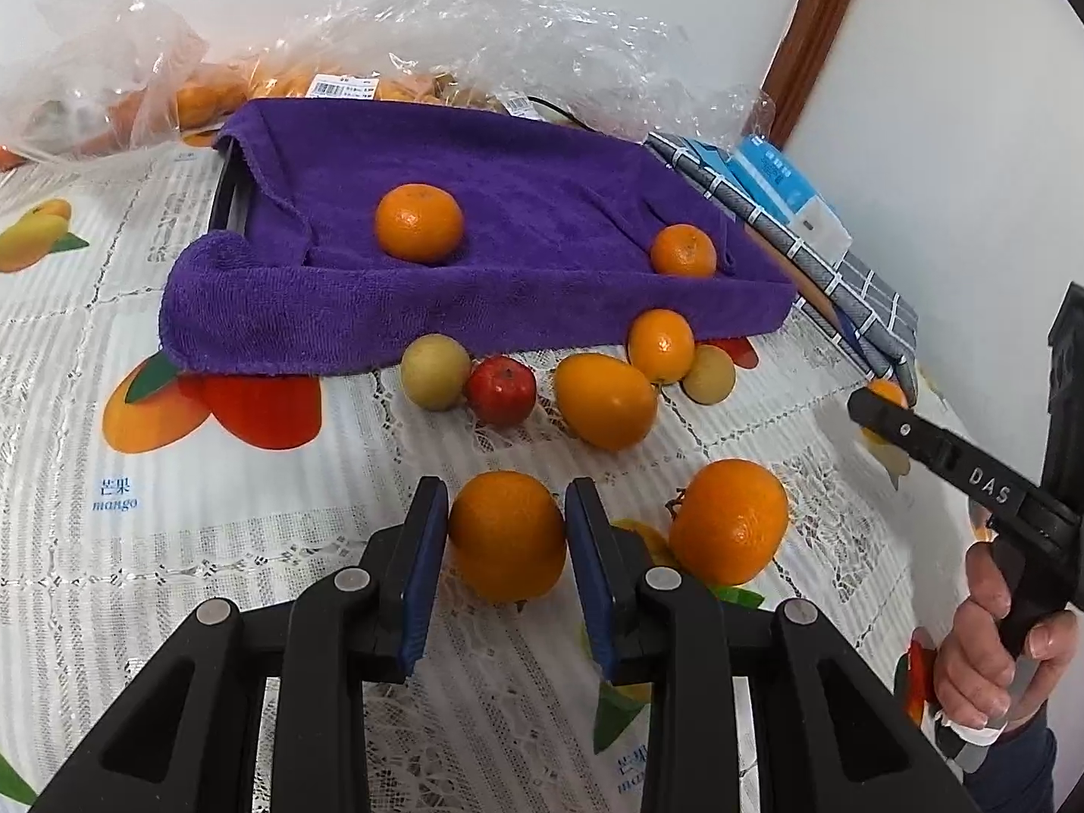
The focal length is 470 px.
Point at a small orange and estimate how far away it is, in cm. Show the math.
Location: (418, 221)
Endpoints: (374, 215), (463, 230)
Span in the image = √((463 - 374)² + (230 - 215)²) = 90 px
Physical span ≈ 4.0 cm
Depth = focal length × physical span / span in the image = 470 × 4.0 / 90 = 20.9 cm
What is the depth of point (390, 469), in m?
0.14
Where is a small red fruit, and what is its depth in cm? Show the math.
Location: (502, 391)
Endpoints: (470, 376), (533, 408)
Span in the image = √((533 - 470)² + (408 - 376)²) = 71 px
Physical span ≈ 2.4 cm
Depth = focal length × physical span / span in the image = 470 × 2.4 / 71 = 15.9 cm
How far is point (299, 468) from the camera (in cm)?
13.0
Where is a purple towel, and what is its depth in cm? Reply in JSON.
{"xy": [565, 214], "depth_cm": 28.9}
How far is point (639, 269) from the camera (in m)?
0.27
